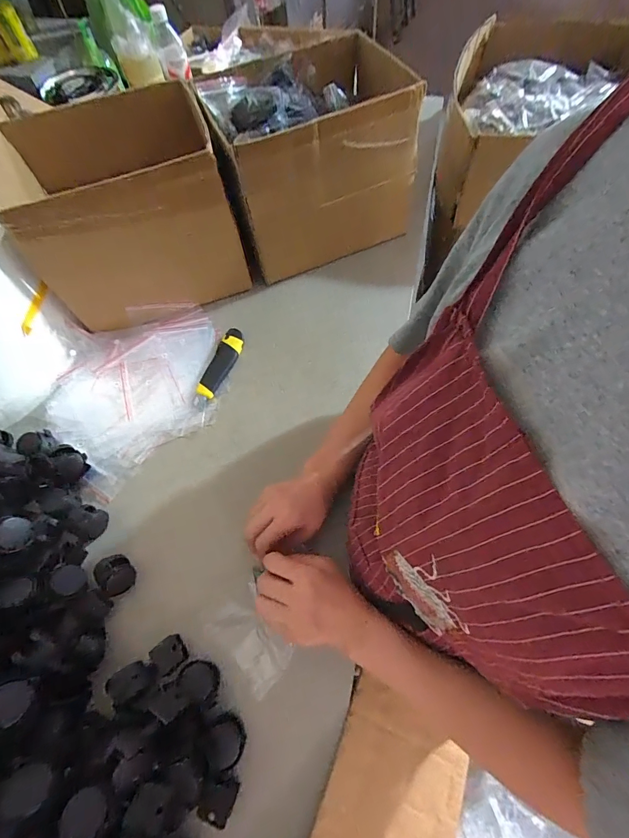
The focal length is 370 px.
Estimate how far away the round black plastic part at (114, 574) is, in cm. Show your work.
Endpoints: (97, 586), (132, 565)
Physical size ~ 5.3 cm
Apparent size = sqrt((132 - 97)**2 + (586 - 565)**2) = 41 px
Depth = focal length * physical size / apparent size = 370 * 5.3 / 41 = 47.8 cm
